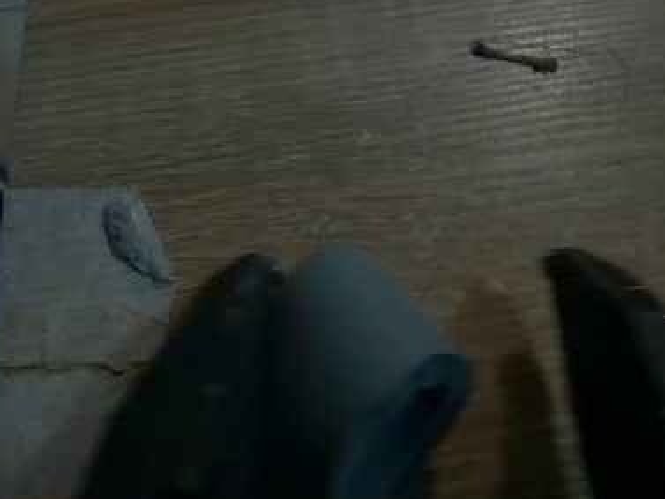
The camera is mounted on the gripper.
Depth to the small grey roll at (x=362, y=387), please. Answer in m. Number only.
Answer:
0.087
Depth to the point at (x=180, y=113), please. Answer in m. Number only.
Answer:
0.134
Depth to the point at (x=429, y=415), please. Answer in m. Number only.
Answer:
0.090
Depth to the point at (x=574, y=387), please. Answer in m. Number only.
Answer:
0.089
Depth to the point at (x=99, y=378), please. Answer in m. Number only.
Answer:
0.110
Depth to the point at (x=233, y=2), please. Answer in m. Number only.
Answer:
0.147
